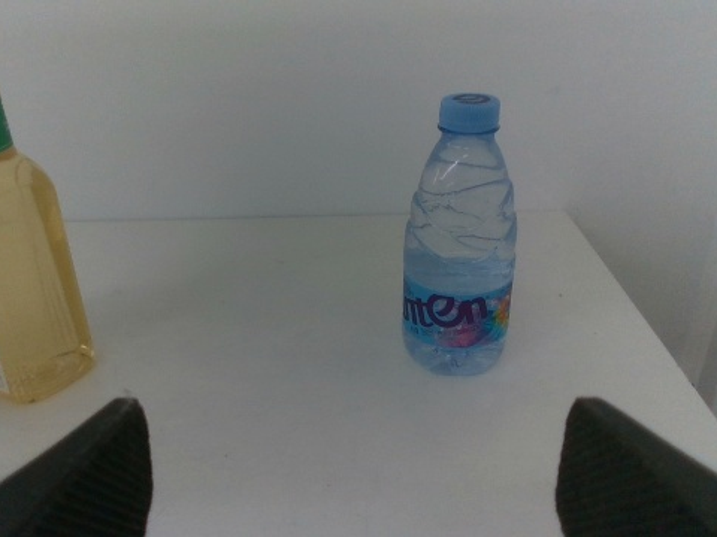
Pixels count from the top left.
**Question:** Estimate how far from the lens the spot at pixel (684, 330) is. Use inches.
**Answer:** 28.0

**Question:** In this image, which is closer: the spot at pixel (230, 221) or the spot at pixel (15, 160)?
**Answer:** spot at pixel (15, 160)

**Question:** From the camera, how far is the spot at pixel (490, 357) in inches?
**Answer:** 16.3

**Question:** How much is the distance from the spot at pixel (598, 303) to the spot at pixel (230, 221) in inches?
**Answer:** 12.9

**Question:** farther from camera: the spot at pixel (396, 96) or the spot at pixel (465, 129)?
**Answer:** spot at pixel (396, 96)

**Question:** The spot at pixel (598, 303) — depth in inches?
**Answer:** 19.6

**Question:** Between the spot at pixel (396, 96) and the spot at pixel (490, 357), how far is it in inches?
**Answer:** 10.7

